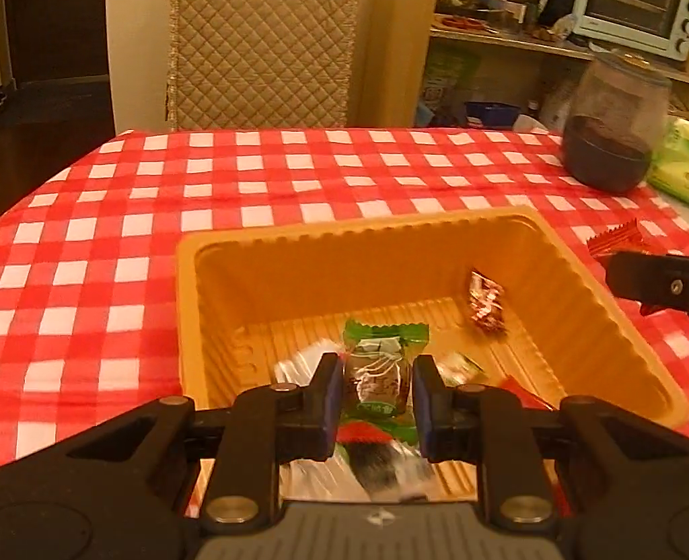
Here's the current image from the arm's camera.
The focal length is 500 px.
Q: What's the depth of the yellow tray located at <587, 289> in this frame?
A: approx. 12.6 inches
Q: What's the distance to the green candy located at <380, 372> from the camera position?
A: approx. 5.7 inches
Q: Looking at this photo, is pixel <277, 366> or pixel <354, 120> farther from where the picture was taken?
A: pixel <354, 120>
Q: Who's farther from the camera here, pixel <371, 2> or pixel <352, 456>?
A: pixel <371, 2>
